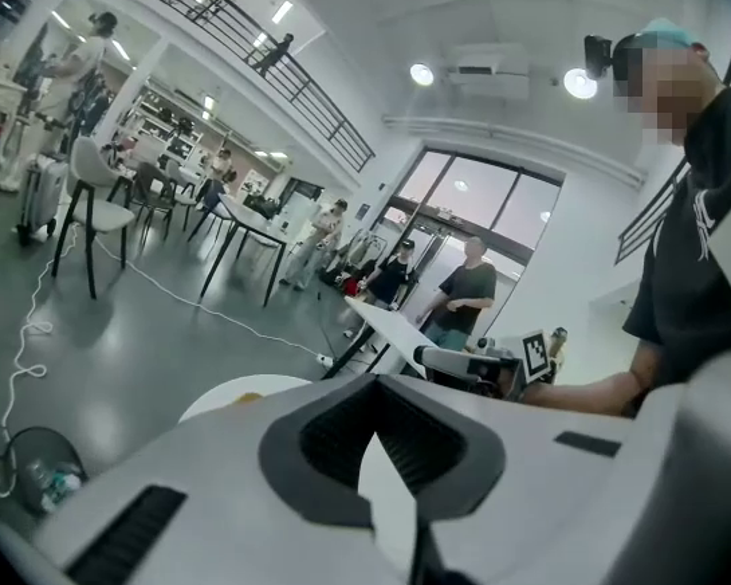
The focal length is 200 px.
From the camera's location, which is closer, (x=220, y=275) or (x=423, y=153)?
(x=220, y=275)

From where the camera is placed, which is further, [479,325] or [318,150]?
[318,150]

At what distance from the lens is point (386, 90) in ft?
11.776

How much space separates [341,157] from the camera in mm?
4257

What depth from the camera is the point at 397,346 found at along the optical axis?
93.7 centimetres

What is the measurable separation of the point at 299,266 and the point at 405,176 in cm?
360.9

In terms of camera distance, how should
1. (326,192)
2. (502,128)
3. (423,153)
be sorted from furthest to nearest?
(326,192), (423,153), (502,128)

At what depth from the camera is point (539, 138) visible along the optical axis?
7.593 ft

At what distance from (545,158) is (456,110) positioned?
85.98 inches

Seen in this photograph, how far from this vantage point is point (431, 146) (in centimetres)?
427.8

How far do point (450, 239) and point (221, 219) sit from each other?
390.4 cm

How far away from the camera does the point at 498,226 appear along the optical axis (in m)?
3.212

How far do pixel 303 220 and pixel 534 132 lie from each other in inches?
226.67

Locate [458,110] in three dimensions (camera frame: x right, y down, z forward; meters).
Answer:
(2.014, -3.984, 3.213)

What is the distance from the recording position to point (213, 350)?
3.621 ft

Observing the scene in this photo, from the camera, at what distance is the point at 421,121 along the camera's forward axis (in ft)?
12.385

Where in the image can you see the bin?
(35,466)

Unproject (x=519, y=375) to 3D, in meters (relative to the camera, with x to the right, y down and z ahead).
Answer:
(0.201, 0.112, 0.218)
